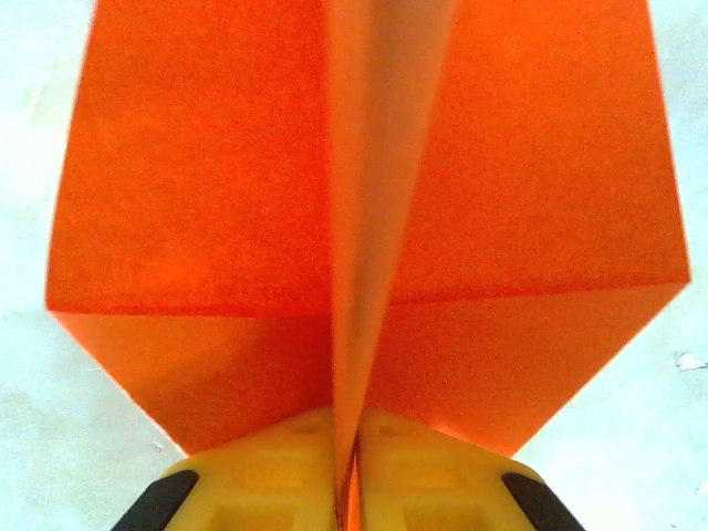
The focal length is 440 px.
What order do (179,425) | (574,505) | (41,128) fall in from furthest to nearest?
(574,505), (179,425), (41,128)

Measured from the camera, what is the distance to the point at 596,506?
134 millimetres

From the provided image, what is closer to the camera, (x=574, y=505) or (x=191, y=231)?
(x=191, y=231)

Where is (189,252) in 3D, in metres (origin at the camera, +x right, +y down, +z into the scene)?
(-0.029, -0.003, 0.081)

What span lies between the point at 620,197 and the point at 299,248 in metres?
0.07

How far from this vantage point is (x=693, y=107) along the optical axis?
0.294 ft

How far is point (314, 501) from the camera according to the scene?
0.06m

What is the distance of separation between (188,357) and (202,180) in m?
0.04

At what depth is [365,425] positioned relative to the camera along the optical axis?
0.265 feet

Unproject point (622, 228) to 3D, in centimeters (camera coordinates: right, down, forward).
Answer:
(6.3, -0.9, 9.8)

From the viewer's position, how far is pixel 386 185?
87 millimetres

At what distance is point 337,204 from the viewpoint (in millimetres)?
85

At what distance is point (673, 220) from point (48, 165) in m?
0.13

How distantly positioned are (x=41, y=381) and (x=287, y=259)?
58mm

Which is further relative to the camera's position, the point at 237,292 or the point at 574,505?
the point at 574,505

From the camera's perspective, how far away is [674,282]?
0.10 metres

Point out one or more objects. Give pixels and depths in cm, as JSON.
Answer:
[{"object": "table", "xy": [686, 443], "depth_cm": 12.9}, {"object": "paper plane", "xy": [210, 188], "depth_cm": 8.0}]

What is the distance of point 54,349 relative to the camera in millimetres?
88
